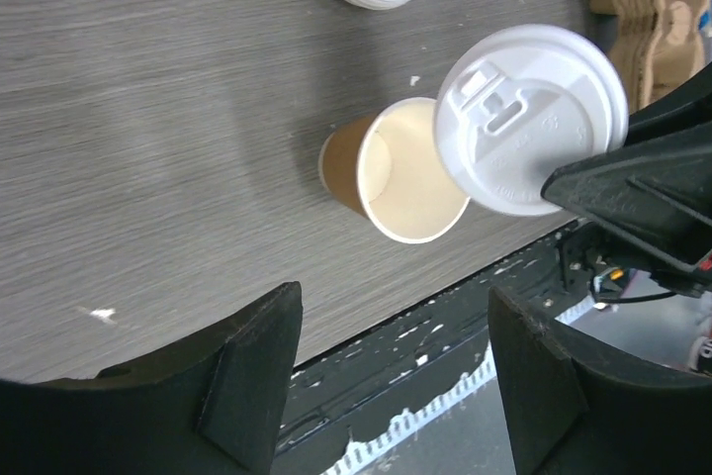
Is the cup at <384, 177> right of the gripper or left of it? I'm going with left.
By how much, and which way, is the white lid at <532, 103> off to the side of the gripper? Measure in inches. Estimate: 2.4 inches to the right.
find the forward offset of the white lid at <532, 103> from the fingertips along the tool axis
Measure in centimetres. 8.2 centimetres forward.
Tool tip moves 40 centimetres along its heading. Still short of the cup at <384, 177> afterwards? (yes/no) No
